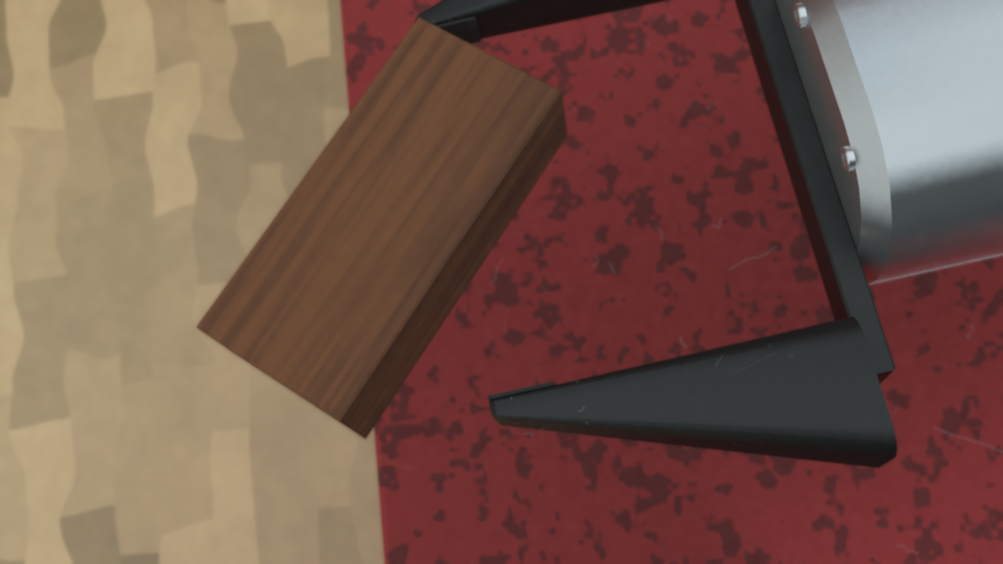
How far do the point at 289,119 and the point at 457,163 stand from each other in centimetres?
89.6

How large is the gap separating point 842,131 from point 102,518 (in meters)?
0.951

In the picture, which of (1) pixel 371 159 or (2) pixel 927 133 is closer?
(2) pixel 927 133

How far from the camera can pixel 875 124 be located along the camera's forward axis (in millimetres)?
210

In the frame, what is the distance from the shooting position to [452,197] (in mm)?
234

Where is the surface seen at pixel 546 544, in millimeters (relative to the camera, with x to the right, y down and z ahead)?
(14, 83, 340)

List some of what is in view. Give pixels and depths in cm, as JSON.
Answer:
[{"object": "block", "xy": [390, 225], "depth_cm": 23.3}]

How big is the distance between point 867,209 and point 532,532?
0.554ft

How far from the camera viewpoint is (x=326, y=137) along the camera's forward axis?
3.586ft

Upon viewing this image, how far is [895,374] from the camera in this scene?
0.351 metres

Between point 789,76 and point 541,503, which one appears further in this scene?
point 541,503

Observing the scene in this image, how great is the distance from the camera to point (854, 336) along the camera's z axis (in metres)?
0.214

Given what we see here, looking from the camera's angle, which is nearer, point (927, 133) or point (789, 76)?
point (927, 133)

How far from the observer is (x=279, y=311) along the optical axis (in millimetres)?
230

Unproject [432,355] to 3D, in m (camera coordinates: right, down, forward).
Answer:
(-0.023, 0.024, 0.352)

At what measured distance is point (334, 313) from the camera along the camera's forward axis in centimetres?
22.9

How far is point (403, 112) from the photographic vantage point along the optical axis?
24.1cm

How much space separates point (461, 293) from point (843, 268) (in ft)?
0.279
